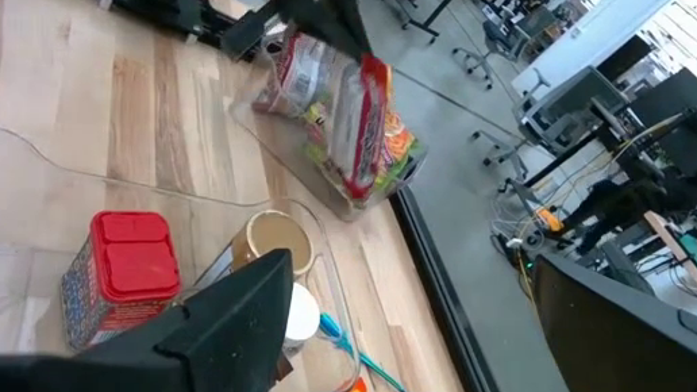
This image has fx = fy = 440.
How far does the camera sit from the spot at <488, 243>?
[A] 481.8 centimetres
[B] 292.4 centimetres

B

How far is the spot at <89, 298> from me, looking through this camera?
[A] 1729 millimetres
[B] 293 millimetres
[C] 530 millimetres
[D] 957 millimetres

B

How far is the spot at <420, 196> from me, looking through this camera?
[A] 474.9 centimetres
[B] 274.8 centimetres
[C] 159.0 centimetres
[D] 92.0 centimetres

B

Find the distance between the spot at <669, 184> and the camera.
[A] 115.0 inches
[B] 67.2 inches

A

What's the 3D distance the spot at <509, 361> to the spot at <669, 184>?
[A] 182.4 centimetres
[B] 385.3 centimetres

A

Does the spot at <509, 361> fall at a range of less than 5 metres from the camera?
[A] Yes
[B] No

A

